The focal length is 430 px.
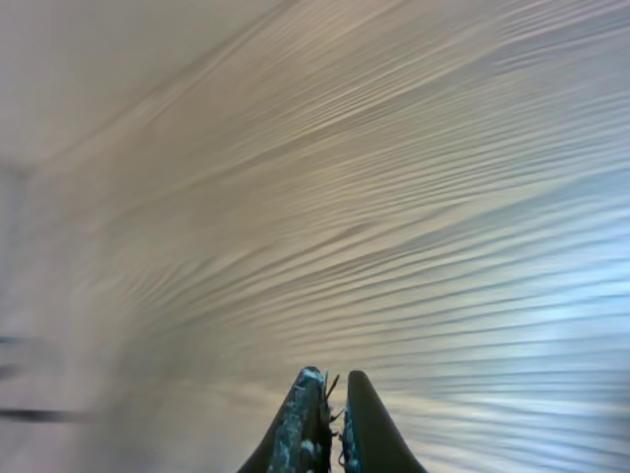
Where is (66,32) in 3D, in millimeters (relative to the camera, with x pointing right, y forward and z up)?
(-283, 501, 233)

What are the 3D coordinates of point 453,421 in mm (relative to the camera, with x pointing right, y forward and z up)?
(84, 252, -112)

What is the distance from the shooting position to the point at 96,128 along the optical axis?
71.1 cm

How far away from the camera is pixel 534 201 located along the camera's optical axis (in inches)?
9.61

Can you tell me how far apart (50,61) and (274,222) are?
399 millimetres

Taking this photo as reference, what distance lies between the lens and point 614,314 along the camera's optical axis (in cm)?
20.7

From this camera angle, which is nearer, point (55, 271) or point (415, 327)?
point (415, 327)

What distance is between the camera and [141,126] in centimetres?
60.8

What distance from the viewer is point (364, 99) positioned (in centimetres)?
34.7

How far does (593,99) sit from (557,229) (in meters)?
0.078

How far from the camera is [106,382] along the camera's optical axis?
1.748 feet

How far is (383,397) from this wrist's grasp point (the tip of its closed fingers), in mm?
208

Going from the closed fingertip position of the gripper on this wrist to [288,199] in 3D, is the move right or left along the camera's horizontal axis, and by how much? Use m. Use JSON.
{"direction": "left", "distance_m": 0.029}

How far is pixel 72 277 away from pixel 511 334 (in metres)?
0.633

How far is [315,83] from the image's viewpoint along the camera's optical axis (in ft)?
1.277

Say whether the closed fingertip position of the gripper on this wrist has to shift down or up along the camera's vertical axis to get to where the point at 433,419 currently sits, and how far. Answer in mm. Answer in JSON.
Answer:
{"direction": "down", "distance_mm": 80}

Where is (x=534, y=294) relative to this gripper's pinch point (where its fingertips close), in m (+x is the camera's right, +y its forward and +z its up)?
(0.120, 0.140, 0.001)

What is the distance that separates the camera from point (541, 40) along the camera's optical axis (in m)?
0.259

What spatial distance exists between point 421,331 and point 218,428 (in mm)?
220

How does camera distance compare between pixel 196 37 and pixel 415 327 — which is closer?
pixel 415 327

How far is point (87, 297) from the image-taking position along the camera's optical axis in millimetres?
612

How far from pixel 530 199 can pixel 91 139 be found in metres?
0.699

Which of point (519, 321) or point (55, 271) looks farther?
point (55, 271)

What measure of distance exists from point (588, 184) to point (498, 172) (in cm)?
5.2

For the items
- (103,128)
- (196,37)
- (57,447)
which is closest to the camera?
(196,37)

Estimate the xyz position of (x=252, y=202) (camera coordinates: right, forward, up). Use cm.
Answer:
(-5.9, 41.6, 3.2)

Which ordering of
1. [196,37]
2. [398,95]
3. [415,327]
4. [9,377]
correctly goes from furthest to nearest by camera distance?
[9,377]
[196,37]
[398,95]
[415,327]
